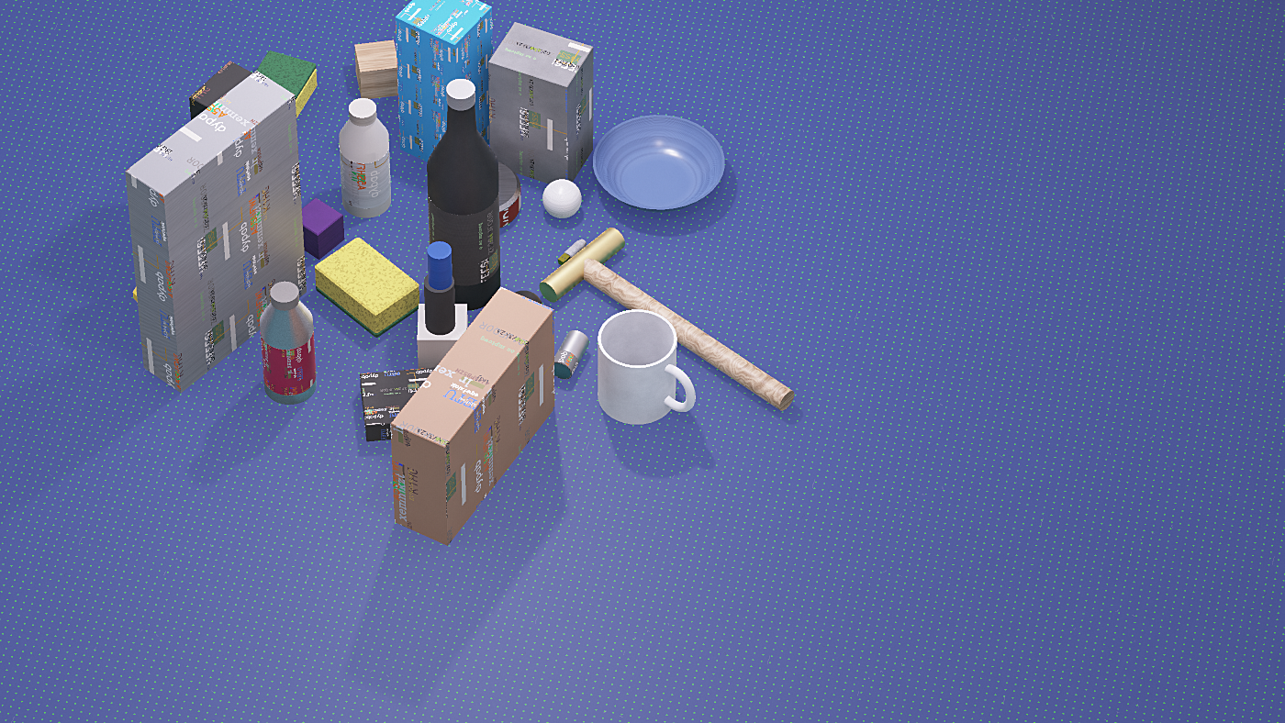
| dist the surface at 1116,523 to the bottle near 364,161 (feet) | 3.0 |
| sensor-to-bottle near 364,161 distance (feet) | 18.2 |
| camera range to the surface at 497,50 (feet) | 18.2 |
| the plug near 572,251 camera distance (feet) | 18.3 |
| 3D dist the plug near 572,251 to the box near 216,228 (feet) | 1.4 |
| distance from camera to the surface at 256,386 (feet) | 17.9 |
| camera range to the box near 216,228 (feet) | 17.5 |
